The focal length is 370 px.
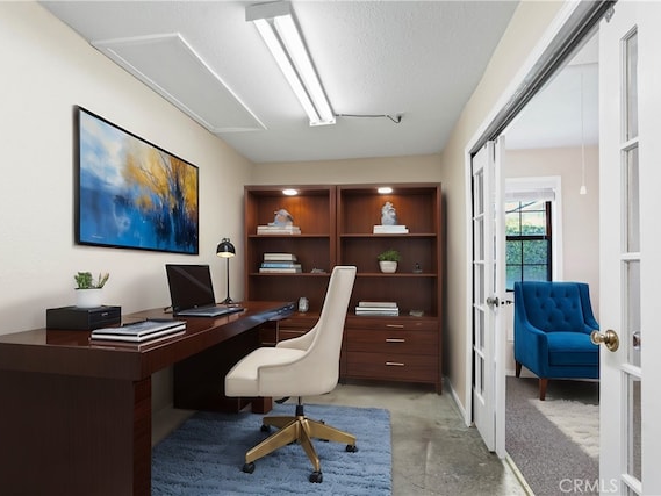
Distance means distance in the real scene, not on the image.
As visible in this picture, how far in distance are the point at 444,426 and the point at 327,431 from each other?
93 cm

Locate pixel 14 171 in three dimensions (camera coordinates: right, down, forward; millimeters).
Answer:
(-1398, -339, 1659)

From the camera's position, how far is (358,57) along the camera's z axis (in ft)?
6.88

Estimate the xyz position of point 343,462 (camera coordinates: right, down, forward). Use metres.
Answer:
(0.07, 1.23, 2.10)

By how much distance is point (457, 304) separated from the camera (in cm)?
313

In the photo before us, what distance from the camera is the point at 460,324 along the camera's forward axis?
2.97m

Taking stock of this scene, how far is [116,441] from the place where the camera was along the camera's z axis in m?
1.43

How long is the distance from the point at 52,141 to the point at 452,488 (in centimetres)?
266

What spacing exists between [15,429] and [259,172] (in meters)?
3.25

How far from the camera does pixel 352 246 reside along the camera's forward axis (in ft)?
13.1

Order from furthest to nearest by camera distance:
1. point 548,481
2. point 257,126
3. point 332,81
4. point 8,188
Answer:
1. point 257,126
2. point 332,81
3. point 548,481
4. point 8,188

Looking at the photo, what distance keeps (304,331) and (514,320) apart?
7.05 feet

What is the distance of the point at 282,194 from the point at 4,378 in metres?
2.90

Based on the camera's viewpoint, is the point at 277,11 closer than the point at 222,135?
Yes

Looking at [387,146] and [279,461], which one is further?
[387,146]

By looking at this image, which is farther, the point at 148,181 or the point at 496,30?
the point at 148,181

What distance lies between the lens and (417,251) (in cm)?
389

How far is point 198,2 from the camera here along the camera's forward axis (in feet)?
5.58

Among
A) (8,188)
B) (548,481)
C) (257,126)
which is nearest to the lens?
(8,188)

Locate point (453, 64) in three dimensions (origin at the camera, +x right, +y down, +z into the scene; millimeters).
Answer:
(730, -1085, 2159)

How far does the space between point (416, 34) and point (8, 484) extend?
9.13 ft

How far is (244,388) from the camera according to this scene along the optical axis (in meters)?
2.00

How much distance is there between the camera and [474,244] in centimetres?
267
